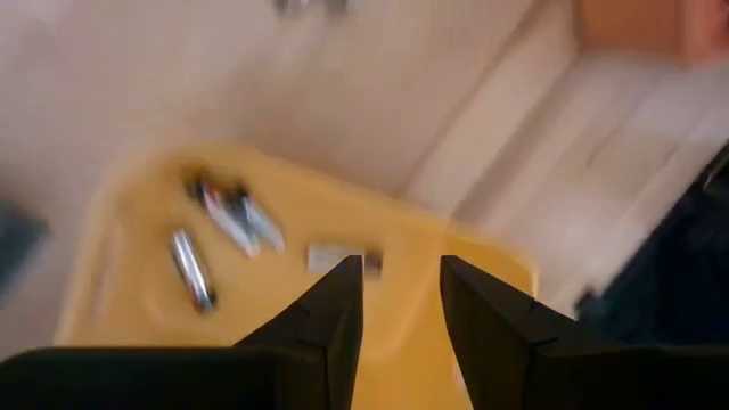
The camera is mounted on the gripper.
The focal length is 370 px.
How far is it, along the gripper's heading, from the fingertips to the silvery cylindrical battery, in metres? 0.095
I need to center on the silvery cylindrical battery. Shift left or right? left
